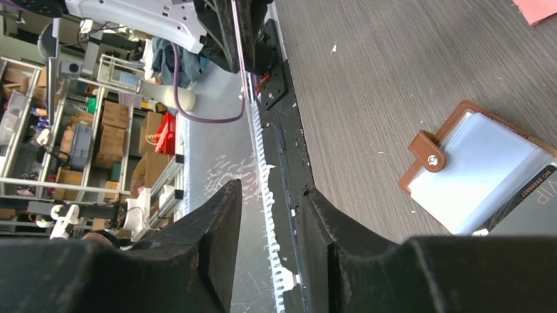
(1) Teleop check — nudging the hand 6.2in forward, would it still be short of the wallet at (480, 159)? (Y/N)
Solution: N
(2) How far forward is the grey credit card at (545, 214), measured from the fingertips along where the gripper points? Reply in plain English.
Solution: Counting only the direction the gripper points, the grey credit card at (545, 214) is ahead of the jaw tips by 0.9in.
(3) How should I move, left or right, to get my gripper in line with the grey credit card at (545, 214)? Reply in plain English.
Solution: Horizontally, the grey credit card at (545, 214) is offset from the gripper to the right.
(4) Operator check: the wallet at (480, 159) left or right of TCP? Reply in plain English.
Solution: With respect to the fingers, the wallet at (480, 159) is located on the right.
